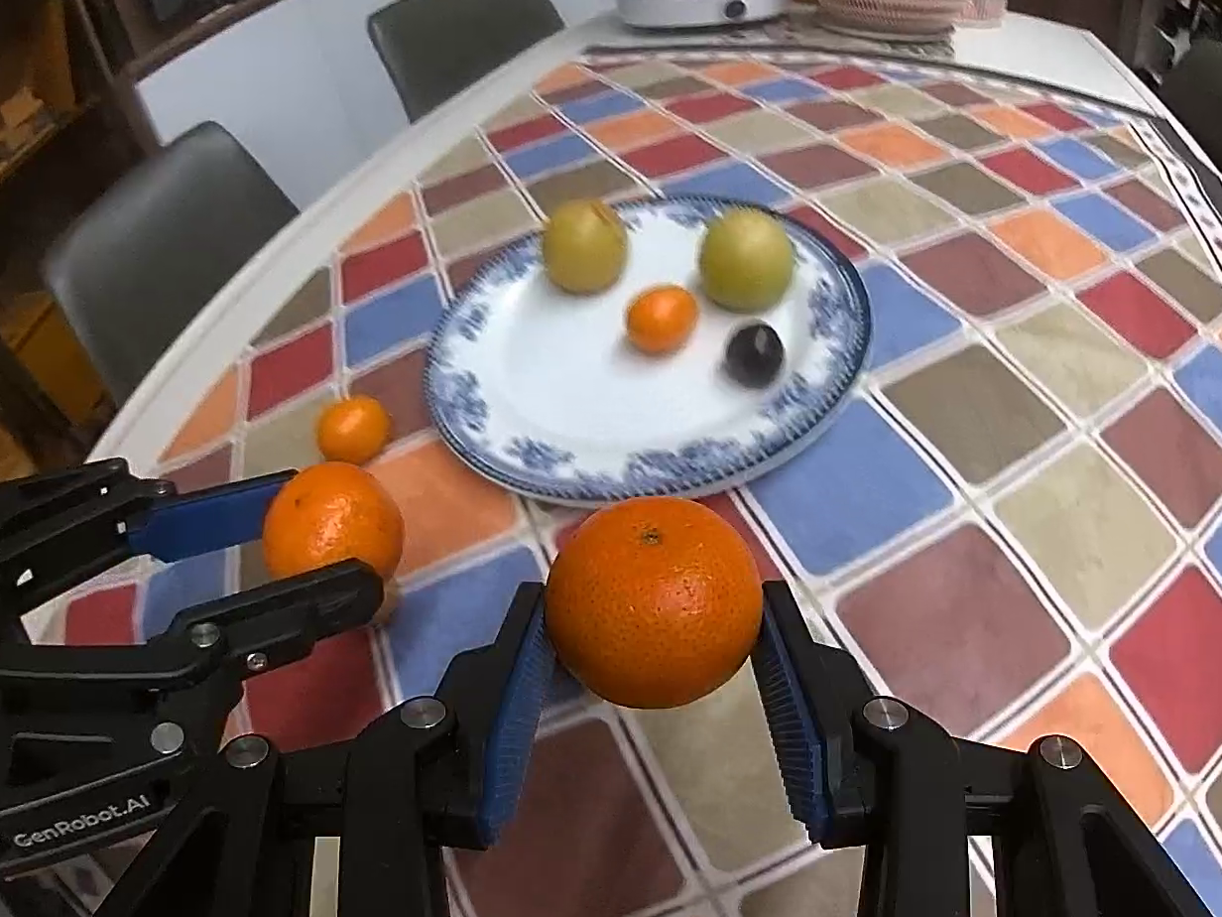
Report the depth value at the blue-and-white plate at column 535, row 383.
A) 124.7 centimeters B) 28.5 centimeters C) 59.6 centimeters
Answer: B)
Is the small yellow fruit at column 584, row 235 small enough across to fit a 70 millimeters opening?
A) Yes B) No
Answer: A)
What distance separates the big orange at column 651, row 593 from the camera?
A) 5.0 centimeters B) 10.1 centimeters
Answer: B)
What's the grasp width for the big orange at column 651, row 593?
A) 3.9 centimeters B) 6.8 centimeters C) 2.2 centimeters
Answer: A)
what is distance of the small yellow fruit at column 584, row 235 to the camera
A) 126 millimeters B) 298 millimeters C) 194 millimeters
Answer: B)
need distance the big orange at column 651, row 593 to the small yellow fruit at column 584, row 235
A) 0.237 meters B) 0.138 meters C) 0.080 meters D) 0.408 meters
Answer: A)
